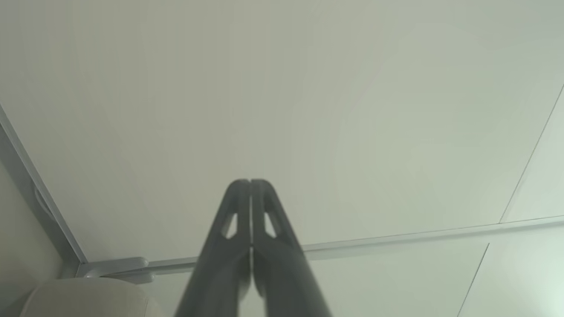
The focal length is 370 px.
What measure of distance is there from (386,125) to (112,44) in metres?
0.550

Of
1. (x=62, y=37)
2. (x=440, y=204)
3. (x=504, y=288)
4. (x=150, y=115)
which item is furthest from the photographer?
(x=504, y=288)

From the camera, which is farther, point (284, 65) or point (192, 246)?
point (192, 246)

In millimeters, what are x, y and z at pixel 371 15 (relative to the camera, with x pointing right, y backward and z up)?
(150, -610, 241)

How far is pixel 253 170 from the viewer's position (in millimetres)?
806

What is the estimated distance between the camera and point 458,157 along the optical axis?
0.844 m

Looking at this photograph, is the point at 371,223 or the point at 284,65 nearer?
the point at 284,65

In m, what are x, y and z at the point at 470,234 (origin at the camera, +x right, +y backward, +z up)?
(0.498, -1.006, -0.201)

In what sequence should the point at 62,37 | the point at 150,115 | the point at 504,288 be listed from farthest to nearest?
the point at 504,288 → the point at 150,115 → the point at 62,37

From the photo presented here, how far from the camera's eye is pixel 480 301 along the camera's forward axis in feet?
4.041

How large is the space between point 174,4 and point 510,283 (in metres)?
1.252

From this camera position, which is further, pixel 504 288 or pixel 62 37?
pixel 504 288

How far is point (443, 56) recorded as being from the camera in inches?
26.55

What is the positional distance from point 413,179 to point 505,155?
210 millimetres

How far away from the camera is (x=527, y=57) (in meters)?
0.695

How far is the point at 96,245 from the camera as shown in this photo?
36.38 inches

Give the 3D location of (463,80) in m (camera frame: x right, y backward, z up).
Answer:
(0.349, -0.713, 0.151)

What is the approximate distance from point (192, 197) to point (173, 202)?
4.8 cm

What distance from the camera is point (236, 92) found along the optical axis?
677 millimetres

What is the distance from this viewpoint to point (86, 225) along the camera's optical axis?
873 mm

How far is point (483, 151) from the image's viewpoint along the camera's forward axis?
2.756 feet

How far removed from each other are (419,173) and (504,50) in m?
0.311

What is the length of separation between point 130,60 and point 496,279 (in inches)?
47.21
